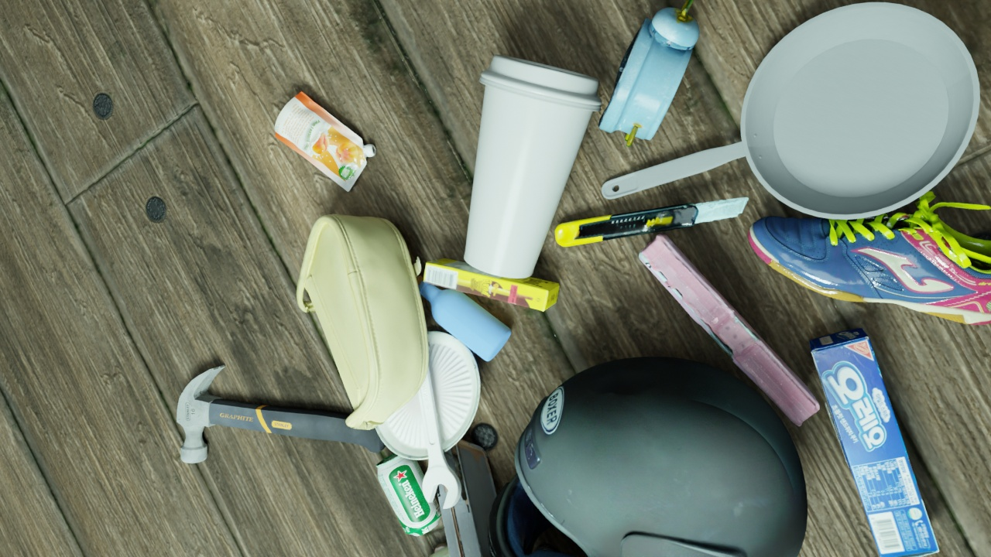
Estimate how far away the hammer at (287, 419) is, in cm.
95.9
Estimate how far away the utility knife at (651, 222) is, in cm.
76.3
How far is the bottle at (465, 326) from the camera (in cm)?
85.0
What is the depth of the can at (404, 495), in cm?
89.7
